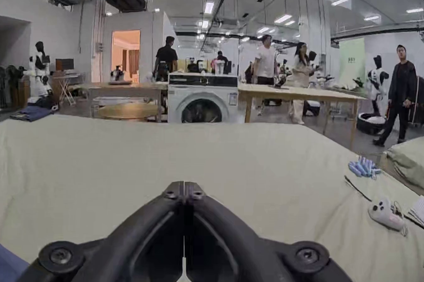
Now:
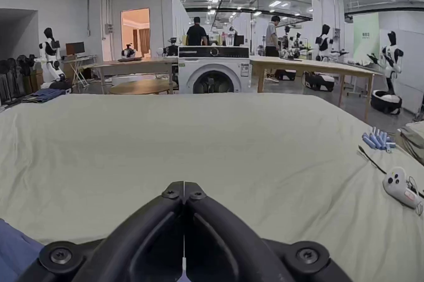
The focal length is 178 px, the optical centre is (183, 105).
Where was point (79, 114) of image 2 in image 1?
[69, 138]
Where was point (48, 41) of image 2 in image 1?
[39, 54]
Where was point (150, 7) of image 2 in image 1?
[142, 29]
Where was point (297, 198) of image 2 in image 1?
[287, 229]
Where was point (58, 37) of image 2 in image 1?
[49, 52]
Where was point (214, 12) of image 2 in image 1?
[203, 37]
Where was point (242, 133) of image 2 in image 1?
[232, 166]
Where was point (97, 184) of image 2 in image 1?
[93, 217]
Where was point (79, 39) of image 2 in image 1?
[69, 56]
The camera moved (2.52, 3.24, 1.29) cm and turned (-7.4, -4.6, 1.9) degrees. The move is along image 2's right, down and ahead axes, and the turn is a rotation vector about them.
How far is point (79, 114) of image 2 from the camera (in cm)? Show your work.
In image 1: (69, 138)
Lens distortion: too large to triangulate
Estimated depth ≈ 72.7 cm
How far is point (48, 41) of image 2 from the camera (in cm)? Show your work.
In image 1: (39, 54)
Lens distortion: too large to triangulate
Estimated depth ≈ 288.6 cm
